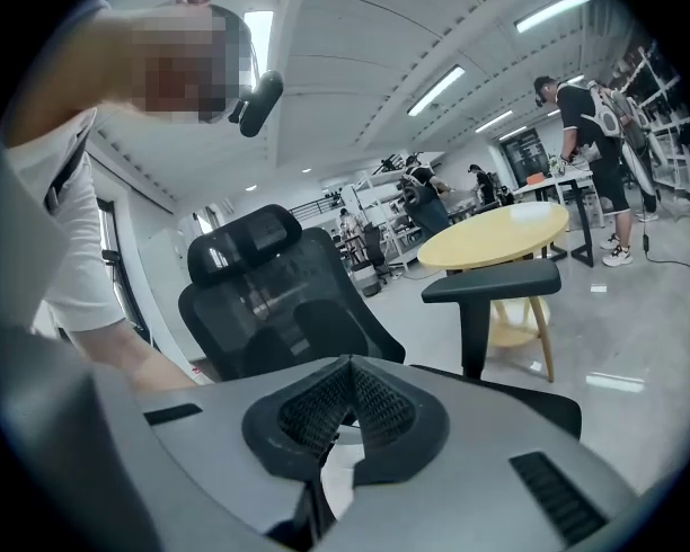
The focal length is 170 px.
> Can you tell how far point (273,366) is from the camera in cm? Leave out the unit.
38.1
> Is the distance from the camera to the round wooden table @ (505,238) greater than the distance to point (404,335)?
No
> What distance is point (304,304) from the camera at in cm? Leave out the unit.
45.9
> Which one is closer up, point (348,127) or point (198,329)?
point (198,329)
